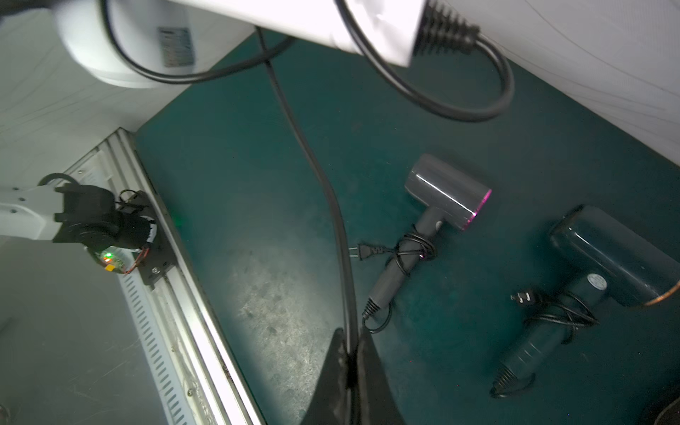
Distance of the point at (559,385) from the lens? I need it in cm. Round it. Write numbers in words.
thirty-two centimetres
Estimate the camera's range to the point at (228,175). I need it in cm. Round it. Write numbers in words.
fifty-three centimetres
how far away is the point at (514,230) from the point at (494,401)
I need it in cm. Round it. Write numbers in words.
twenty-three centimetres
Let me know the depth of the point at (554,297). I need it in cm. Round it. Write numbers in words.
thirty-three centimetres
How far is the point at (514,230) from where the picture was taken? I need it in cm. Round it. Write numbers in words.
thirty-nine centimetres
